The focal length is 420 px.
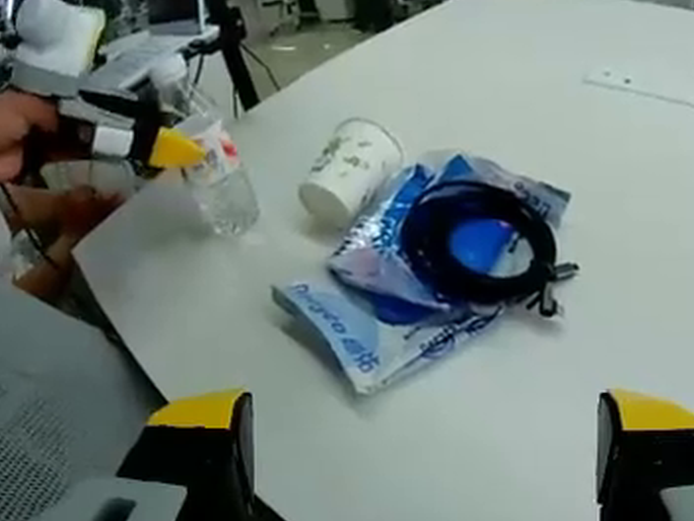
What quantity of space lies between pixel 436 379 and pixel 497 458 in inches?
2.49

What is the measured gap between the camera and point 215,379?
28.7 centimetres

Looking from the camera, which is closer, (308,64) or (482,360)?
(482,360)

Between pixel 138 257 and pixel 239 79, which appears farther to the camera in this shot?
pixel 239 79

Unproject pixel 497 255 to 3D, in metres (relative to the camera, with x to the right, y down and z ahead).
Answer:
(0.107, -0.002, 0.285)

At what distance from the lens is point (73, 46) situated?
0.749 feet

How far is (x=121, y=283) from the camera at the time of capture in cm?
39.8

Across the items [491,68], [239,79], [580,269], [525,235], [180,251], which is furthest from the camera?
[239,79]

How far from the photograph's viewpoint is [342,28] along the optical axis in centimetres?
370.7

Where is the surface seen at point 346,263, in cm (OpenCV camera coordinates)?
(-0.1, 0.2, 29.9)

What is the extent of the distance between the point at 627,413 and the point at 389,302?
0.645 ft

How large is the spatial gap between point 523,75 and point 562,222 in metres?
0.31

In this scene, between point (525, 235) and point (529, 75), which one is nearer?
point (525, 235)

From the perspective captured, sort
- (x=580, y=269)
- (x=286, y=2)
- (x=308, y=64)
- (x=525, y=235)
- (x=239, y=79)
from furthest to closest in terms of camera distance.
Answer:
(x=286, y=2)
(x=308, y=64)
(x=239, y=79)
(x=525, y=235)
(x=580, y=269)

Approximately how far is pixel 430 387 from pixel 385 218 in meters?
0.14

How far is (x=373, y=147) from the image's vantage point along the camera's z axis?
34.4 cm

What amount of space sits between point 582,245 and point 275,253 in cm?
25.5

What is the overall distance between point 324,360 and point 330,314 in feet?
0.10

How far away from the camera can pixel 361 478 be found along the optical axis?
0.698 feet

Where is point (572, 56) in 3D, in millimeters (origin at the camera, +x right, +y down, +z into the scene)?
(341, -311, 515)

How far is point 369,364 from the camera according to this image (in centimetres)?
24.8

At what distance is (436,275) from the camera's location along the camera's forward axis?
266 millimetres

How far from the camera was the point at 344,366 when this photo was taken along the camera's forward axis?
0.24m
